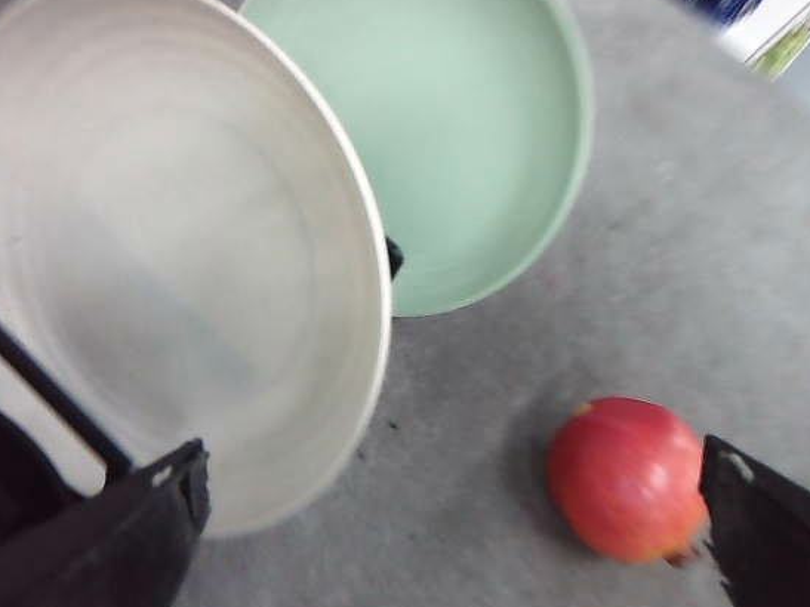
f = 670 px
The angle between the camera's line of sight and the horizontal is 53 degrees.
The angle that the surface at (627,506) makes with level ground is 49 degrees.
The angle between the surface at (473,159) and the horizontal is 57 degrees.
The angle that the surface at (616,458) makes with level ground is 32 degrees.
